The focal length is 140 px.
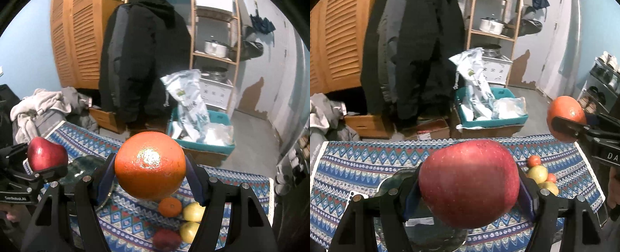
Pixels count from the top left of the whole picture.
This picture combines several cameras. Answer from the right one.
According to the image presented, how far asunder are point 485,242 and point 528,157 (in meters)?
0.329

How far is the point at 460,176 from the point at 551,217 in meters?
0.053

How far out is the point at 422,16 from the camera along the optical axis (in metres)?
0.374

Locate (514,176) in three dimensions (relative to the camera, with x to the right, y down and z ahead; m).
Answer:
(0.030, 0.030, 0.073)

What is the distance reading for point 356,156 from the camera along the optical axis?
33.7cm

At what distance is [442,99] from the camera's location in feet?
2.183

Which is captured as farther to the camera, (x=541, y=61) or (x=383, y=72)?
(x=541, y=61)

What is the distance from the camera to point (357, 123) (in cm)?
69.5

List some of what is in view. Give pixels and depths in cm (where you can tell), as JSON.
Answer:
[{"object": "blue patterned cloth", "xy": [358, 167], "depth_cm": 32.2}, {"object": "red apple", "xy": [469, 185], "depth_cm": 6.1}, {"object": "wooden shelf", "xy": [493, 34], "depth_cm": 64.2}, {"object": "dark green glass plate", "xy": [433, 240]}]

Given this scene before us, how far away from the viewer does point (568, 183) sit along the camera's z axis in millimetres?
369

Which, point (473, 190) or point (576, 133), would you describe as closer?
point (473, 190)

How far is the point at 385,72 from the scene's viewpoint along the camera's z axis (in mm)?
462

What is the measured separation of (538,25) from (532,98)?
3.745ft

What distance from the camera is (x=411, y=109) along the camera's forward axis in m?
0.574

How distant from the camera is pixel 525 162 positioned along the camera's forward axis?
1.416 feet

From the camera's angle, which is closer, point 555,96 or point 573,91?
point 573,91

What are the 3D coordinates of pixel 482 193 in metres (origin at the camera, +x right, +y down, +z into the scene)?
(0.009, 0.033, 0.061)

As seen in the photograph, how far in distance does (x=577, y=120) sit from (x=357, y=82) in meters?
0.851
